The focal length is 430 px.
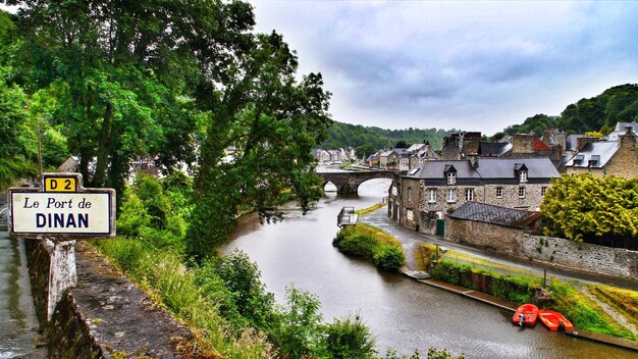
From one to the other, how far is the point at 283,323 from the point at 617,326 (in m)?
17.0

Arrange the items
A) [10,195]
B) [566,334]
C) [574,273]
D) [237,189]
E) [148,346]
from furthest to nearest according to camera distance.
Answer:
[574,273] → [566,334] → [237,189] → [10,195] → [148,346]

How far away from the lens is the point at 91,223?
5.46 metres

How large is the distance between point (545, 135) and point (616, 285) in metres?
44.6

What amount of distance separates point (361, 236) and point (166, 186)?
16526mm

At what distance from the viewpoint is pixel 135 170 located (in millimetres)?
41750

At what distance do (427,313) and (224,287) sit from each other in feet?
46.2

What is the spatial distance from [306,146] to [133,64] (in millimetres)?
6935

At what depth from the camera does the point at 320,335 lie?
11852 millimetres

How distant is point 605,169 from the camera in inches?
1610

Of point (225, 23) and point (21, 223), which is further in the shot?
point (225, 23)

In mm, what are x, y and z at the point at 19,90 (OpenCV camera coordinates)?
(-12835, -3826, 18578)

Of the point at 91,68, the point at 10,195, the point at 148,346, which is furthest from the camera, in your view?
the point at 91,68

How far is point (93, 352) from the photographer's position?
432 cm

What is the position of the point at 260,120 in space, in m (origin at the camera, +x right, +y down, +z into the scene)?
(-2.31, -2.31, 17.06)

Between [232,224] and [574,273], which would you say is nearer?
[232,224]

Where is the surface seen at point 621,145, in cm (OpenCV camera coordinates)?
(2805, -317, 4019)

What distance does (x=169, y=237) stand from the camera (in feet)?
53.2

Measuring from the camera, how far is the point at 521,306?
21.9 m

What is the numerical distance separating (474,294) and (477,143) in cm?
4019

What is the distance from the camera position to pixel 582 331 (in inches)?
786

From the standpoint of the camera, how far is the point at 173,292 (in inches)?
279
